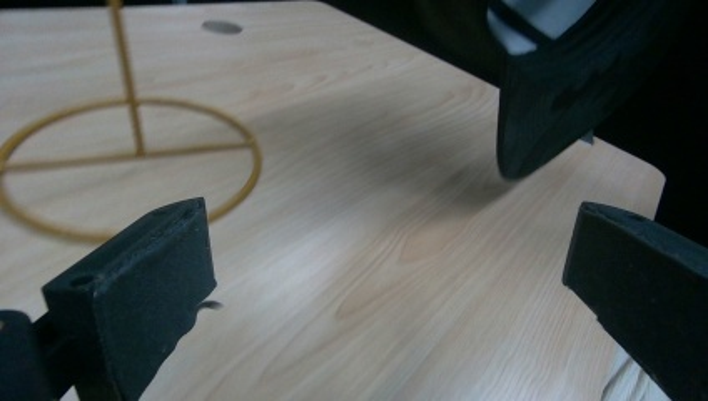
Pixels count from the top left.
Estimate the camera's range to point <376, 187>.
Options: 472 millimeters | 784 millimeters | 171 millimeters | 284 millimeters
284 millimeters
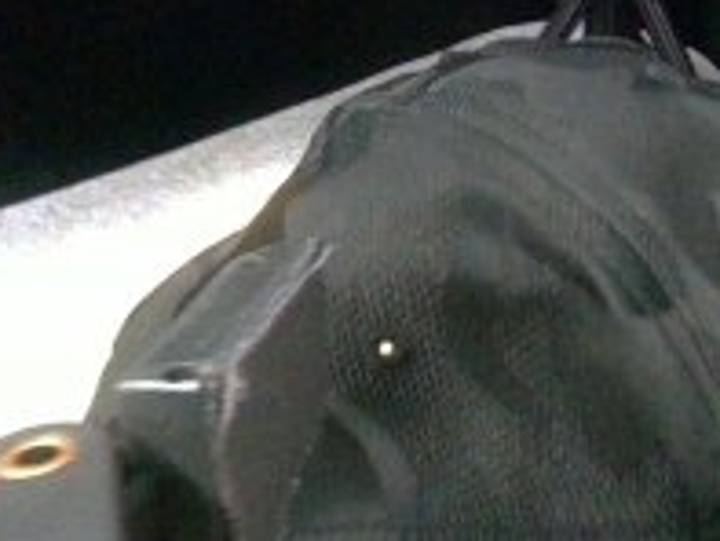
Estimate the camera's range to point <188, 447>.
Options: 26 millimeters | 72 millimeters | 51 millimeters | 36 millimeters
72 millimeters
